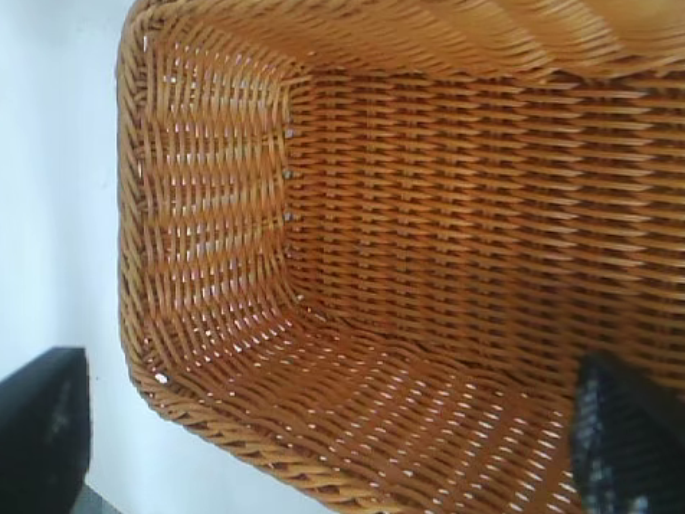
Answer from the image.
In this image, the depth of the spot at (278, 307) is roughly 37.8 centimetres.
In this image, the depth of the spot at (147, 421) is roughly 51.1 centimetres.
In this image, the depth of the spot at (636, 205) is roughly 26.0 centimetres.
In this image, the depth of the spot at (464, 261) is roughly 31.1 centimetres.
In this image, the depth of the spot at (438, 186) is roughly 31.5 centimetres.
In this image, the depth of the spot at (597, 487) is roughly 11.5 centimetres.
